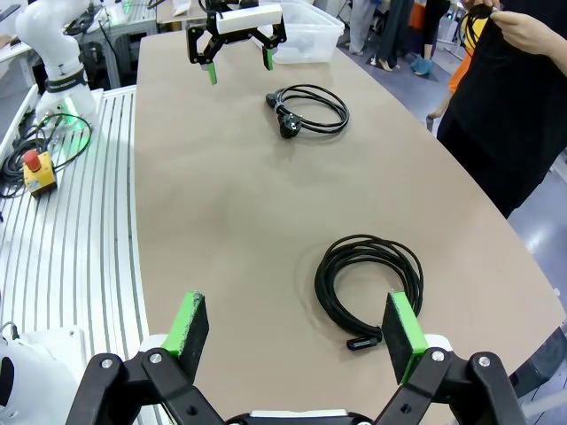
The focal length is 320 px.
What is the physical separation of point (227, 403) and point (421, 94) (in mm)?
3331

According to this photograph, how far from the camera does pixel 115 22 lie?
151.5cm

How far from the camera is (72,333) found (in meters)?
0.421

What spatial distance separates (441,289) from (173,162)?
0.451 metres

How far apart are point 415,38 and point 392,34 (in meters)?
0.587

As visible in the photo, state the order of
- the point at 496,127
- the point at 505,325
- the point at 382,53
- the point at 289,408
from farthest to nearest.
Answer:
the point at 382,53 → the point at 496,127 → the point at 505,325 → the point at 289,408

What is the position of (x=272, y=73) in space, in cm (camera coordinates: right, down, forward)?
(-3.1, -35.9, 72.7)

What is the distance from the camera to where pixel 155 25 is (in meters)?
1.577

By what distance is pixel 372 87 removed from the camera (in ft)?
2.438

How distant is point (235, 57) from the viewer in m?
0.780

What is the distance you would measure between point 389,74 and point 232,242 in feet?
10.942

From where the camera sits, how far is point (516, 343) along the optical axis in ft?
1.131

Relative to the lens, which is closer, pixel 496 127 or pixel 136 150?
pixel 136 150

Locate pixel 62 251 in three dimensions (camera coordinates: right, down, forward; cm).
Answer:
(-44.2, 6.2, 52.6)

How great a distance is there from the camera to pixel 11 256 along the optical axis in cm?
49.6

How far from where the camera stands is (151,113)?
581 millimetres

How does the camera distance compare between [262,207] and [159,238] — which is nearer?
[159,238]

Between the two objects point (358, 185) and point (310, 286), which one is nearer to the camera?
point (310, 286)

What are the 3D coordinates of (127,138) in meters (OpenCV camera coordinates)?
(-0.415, -0.216, 0.752)

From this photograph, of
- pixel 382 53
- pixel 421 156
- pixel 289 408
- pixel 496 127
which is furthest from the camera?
pixel 382 53

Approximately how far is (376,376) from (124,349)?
37.5cm

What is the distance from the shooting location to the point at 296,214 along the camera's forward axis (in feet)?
1.482

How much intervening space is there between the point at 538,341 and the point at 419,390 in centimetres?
45.4
